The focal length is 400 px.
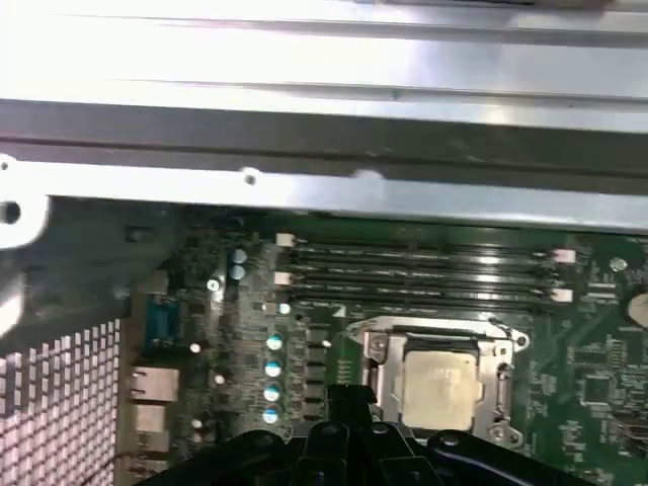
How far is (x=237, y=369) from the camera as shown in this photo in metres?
0.230

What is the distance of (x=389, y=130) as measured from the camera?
8.0cm

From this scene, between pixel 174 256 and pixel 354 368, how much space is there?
0.121m

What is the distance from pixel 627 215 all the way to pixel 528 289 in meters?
0.158

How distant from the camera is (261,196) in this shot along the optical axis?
0.267ft

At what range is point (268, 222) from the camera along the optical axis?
229mm

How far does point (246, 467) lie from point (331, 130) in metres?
0.084

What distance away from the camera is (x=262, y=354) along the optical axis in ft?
0.754

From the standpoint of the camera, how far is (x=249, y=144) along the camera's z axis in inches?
3.20

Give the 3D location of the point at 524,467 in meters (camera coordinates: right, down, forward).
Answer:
(0.049, 0.053, 0.096)

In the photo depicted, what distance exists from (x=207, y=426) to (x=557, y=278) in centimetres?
21.3

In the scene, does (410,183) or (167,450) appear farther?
(167,450)

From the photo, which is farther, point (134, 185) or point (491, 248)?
point (491, 248)

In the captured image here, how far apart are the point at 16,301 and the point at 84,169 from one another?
0.063 metres

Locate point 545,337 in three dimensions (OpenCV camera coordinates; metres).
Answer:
(0.128, 0.051, 0.228)

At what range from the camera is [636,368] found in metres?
0.226

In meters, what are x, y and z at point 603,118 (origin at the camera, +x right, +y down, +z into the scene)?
(0.056, -0.026, 0.079)

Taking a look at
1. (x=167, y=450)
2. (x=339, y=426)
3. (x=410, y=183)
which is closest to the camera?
(x=410, y=183)

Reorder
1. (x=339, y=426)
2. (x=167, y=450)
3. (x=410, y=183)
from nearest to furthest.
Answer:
1. (x=410, y=183)
2. (x=339, y=426)
3. (x=167, y=450)

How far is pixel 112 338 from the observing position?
0.194 metres

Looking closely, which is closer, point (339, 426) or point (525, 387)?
point (339, 426)

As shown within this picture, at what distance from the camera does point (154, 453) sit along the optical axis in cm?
21.7

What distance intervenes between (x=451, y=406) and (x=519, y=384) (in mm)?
44
